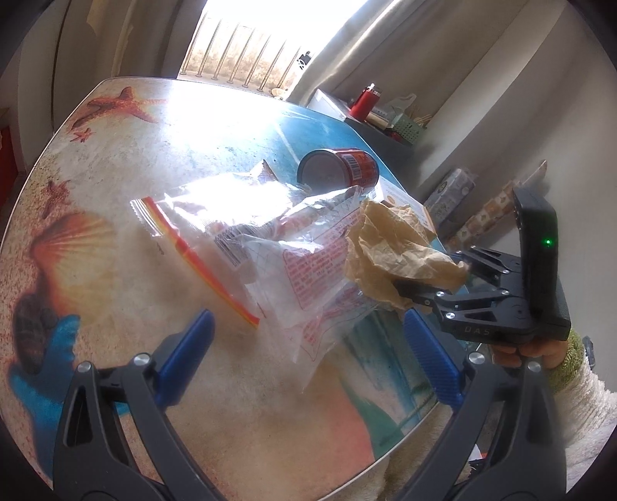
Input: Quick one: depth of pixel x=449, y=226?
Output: 151.6 centimetres
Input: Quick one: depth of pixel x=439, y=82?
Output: 105.4 centimetres
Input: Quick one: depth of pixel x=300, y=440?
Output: 11.2 centimetres
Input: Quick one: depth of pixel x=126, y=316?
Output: 10.6 centimetres
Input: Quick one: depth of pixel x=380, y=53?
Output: 89.5 centimetres
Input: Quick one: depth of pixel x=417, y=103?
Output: 114.2 centimetres
